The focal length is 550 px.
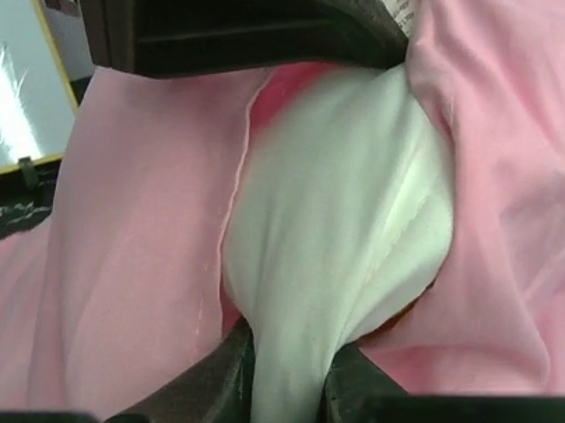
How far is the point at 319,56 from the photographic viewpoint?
14.7 centimetres

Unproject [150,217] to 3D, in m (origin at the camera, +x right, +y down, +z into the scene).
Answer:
(-0.035, 0.002, 0.149)

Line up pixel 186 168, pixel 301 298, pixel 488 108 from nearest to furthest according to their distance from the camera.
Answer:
pixel 301 298 < pixel 488 108 < pixel 186 168

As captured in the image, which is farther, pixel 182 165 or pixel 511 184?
pixel 182 165

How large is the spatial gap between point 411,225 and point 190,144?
0.07 m

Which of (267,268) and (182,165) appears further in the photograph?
(182,165)

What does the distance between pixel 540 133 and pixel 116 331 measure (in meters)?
0.11

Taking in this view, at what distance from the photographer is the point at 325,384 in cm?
9.1

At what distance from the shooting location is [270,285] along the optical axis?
0.11 metres

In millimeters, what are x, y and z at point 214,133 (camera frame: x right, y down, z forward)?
(-18, -21, 151)

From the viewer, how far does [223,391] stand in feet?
0.28

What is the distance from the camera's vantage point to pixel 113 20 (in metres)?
0.12

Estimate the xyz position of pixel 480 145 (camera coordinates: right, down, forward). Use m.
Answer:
(0.045, -0.015, 0.124)

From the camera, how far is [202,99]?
15.7 centimetres

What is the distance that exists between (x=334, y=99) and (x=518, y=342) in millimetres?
74

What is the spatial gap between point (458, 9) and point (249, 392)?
110 millimetres

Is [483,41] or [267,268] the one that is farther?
[483,41]

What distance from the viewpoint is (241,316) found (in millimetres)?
130

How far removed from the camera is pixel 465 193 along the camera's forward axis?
120mm

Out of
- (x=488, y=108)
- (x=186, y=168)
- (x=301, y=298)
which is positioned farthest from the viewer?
(x=186, y=168)

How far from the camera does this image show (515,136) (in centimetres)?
12.7

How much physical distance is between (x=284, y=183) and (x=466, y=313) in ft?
0.17

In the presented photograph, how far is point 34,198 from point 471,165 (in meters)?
0.59
